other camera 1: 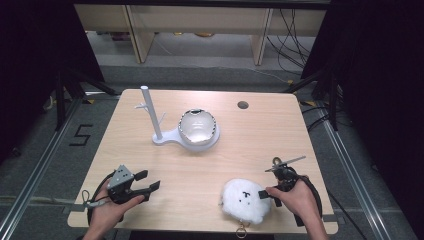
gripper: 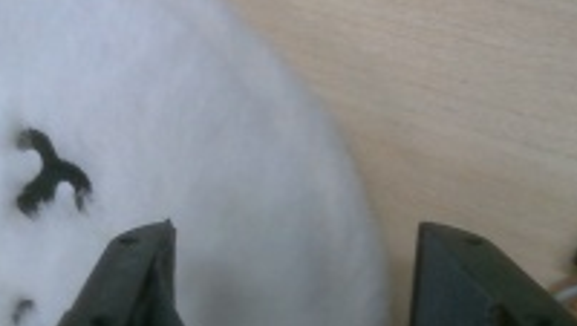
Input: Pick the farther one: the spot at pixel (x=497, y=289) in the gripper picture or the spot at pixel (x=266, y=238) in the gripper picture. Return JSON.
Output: {"estimate": "spot at pixel (x=266, y=238) in the gripper picture"}
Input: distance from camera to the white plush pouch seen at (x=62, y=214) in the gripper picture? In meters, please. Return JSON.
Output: {"estimate_m": 0.127}
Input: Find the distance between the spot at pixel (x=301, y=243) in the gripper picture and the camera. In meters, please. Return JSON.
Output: {"estimate_m": 0.123}
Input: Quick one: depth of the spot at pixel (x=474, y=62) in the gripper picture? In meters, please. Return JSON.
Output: {"estimate_m": 0.133}
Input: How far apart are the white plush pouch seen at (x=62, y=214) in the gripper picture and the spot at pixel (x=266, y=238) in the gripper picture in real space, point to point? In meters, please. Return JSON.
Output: {"estimate_m": 0.043}
